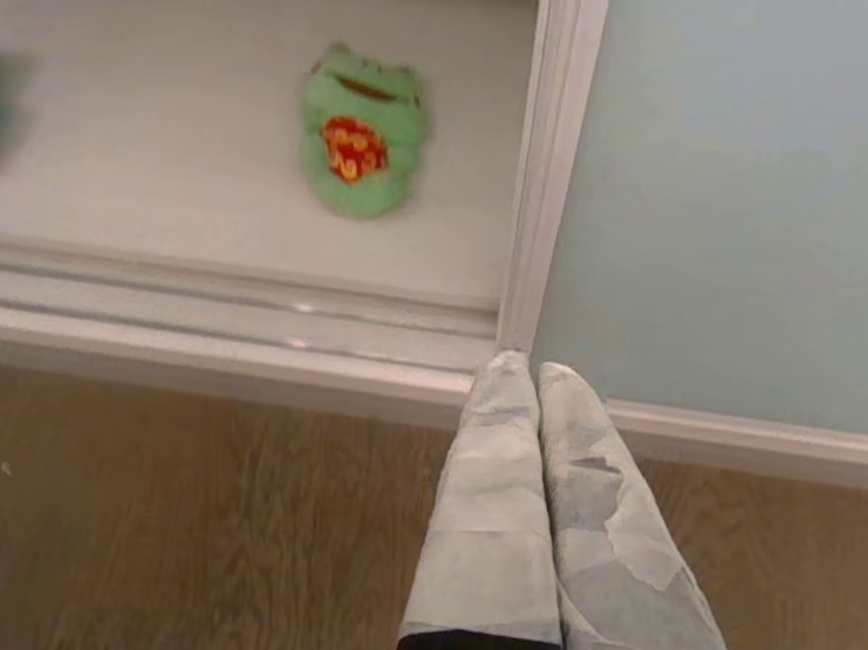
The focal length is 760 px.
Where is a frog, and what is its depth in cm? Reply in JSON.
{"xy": [360, 95], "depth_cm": 72.6}
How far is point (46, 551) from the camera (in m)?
0.69
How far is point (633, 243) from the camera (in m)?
0.49
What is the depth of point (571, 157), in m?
0.43
